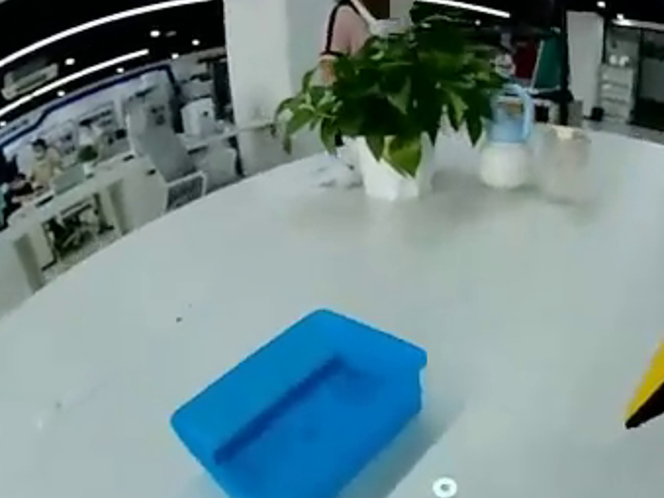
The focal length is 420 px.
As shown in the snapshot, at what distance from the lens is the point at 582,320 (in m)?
0.36

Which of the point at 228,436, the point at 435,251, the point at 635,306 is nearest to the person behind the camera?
the point at 228,436

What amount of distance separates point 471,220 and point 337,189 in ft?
1.14

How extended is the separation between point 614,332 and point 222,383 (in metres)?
0.37

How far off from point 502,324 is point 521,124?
48.9cm

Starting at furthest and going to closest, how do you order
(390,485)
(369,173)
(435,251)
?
(369,173) > (435,251) > (390,485)

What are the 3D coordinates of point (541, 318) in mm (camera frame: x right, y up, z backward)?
(212, -67, -378)

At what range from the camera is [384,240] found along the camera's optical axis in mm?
613

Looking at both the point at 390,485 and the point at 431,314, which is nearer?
the point at 390,485

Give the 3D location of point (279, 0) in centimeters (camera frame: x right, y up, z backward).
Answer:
(-50.4, 178.8, -260.2)

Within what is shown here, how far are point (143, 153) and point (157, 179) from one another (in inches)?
11.70

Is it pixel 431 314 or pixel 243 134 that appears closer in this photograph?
pixel 431 314

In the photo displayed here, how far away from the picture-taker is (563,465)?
0.22 m

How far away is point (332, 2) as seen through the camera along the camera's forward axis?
2760mm

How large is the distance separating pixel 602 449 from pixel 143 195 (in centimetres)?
266.9

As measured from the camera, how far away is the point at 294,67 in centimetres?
277.7

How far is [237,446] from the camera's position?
0.30m

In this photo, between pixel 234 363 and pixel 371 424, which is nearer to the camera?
pixel 371 424

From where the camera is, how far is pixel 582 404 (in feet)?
0.87

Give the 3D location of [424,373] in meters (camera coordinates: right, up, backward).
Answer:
(0.079, -0.109, -0.343)

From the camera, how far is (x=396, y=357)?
0.31m

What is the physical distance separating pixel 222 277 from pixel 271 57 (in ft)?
8.84

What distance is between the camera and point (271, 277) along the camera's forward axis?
57.0 cm
